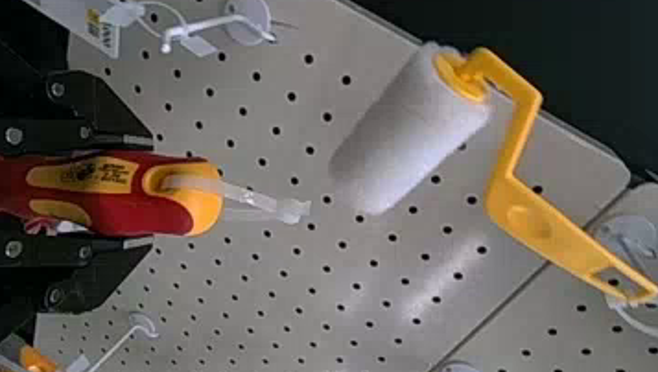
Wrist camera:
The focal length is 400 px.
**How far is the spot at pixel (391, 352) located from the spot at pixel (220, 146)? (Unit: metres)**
The distance is about 0.234 m.

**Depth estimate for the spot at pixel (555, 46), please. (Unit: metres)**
The depth is 0.244 m.

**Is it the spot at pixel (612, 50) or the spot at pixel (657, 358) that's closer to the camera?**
It's the spot at pixel (612, 50).

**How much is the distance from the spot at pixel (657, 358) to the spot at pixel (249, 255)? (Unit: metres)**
About 0.320 m apart.

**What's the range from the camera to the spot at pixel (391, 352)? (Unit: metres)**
I'd say 0.356 m.

